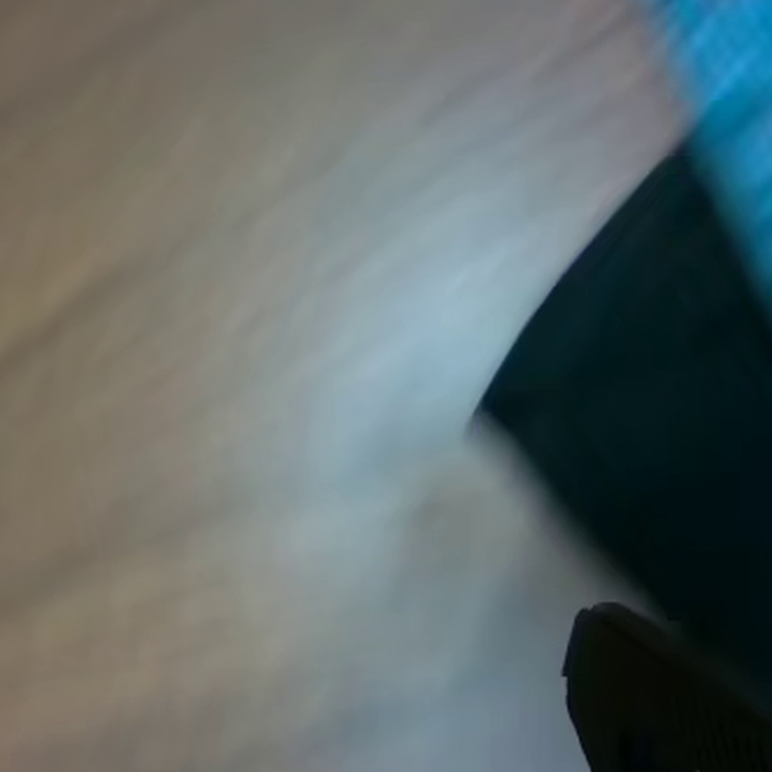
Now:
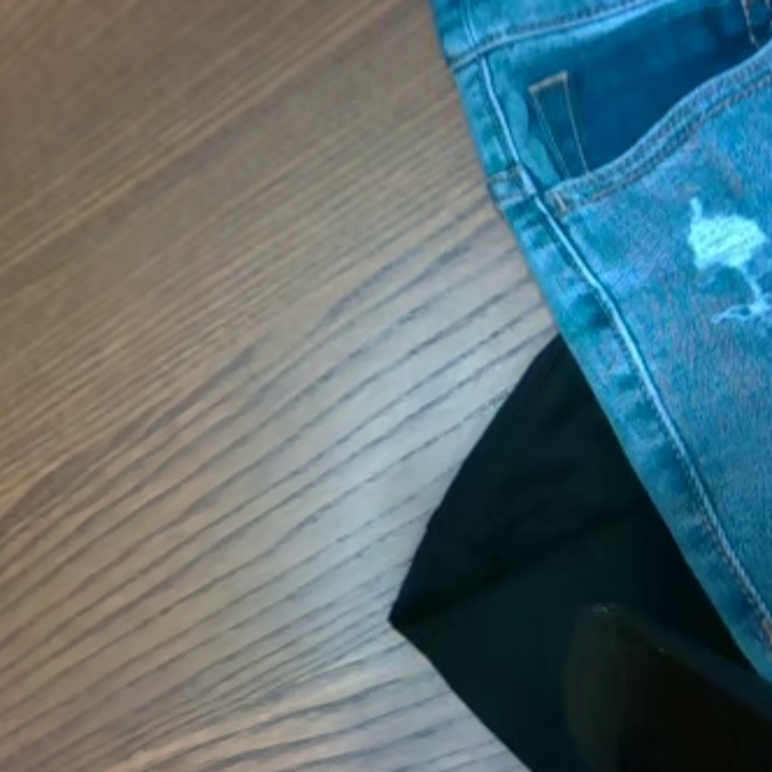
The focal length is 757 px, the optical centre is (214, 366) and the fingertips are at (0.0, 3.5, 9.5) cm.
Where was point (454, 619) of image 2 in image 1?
[542, 423]
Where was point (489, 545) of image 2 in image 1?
[591, 349]
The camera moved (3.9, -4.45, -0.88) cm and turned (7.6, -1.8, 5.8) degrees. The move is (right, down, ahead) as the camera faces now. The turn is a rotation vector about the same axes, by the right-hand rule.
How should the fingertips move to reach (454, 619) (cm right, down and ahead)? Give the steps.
Match in image 1: (542, 423)
Lens distortion: small
With the camera's turn undone = (542, 423) rotated by (-7.6, 1.8, -5.8) degrees = (586, 491)
Disparity in x = 586 − 454 = 132 px
Pixels from centre = 586 − 214 = 372 px
Depth = (focal length × move right − pixels from centre × move ahead) / disparity = (757 × 3.9 − 372 × (-0.88)) / 132 = (2952.3 − (-327.36)) / 132 = 3279.66 / 132 = 24.8 cm
Right of the camera = (x − centre x) × depth / focal length = (454 − 214) × 24.8 / 757 = 7.9 cm
Down from the camera = (y − centre y) × depth / focal length = (619 − 366) × 24.8 / 757 = 8.3 cm
From the fingertips = (right, down, depth) − fingertips = (7.9, 8.3, 24.8) − (0.0, 3.5, 9.5) = (7.9, 4.8, 15.3) cm
If I closed now, would that point be between the fingertips? no
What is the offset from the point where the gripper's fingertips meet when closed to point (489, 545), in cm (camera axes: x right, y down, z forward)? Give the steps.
Match in image 1: (591, 349)
Lens distortion: small
With the camera's turn undone = (591, 349) rotated by (-7.6, 1.8, -5.8) degrees = (624, 410)
Disparity in x = 624 − 489 = 135 px
Pixels from centre = 624 − 214 = 410 px
Depth = (focal length × move right − pixels from centre × move ahead) / disparity = (757 × 3.9 − 410 × (-0.88)) / 135 = (2952.3 − (-360.8)) / 135 = 3313.1 / 135 = 24.5 cm
Right of the camera = (x − centre x) × depth / focal length = (489 − 214) × 24.5 / 757 = 8.9 cm
Down from the camera = (y − centre y) × depth / focal length = (545 − 366) × 24.5 / 757 = 5.8 cm
From the fingertips = (right, down, depth) − fingertips = (8.9, 5.8, 24.5) − (0.0, 3.5, 9.5) = (8.9, 2.3, 15.0) cm
If I closed now, would that point be between the fingertips? no
